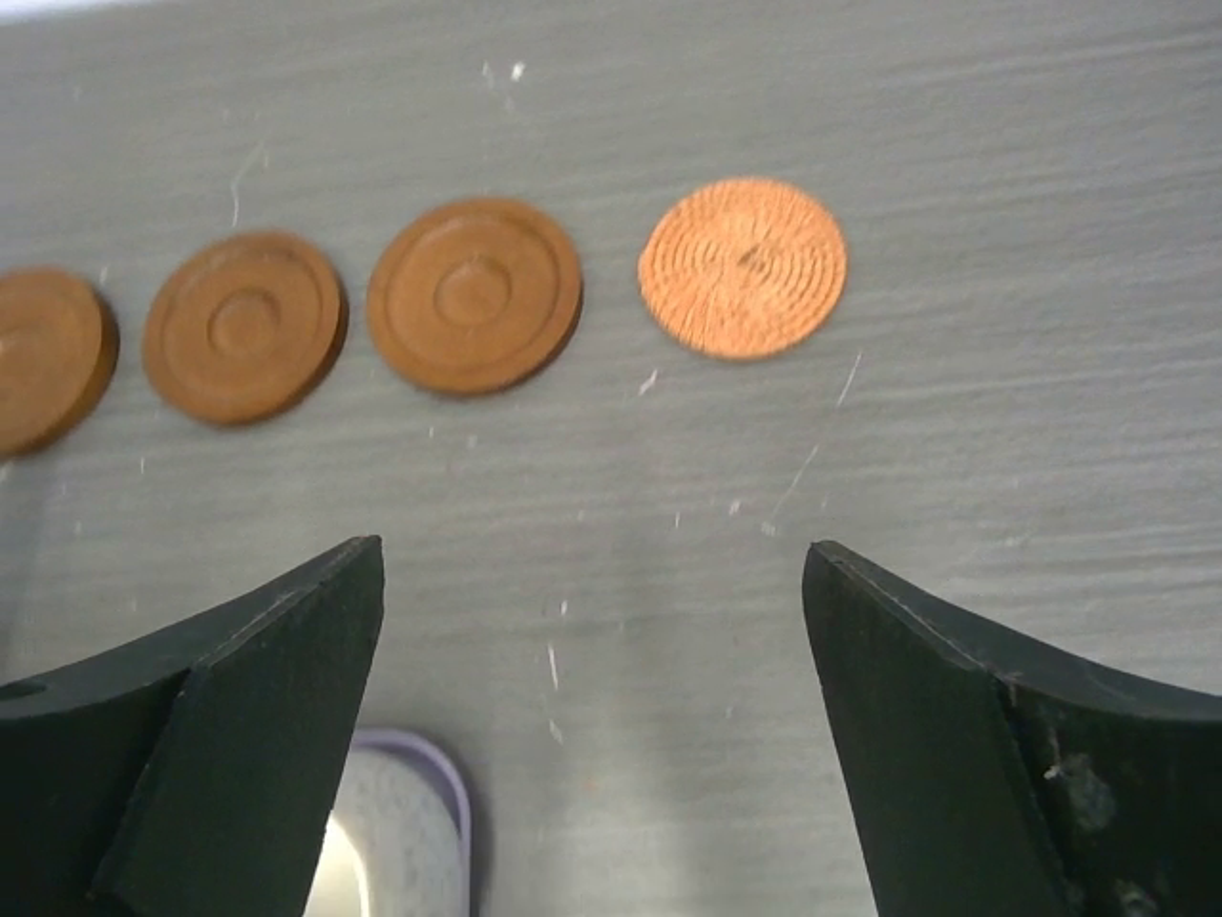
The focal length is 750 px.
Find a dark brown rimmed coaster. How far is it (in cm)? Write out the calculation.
Position in the image: (249, 323)
Edge pixels: (171, 402), (321, 252)
Size in the image = √((321 − 171)² + (402 − 252)²) = 212 px
True size ≈ 10.7 cm
Distance from the camera = focal length × true size ÷ size in the image = 750 × 10.7 ÷ 212 = 37.9 cm
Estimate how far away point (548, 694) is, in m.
0.316
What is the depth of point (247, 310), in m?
0.390
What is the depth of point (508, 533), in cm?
34.0
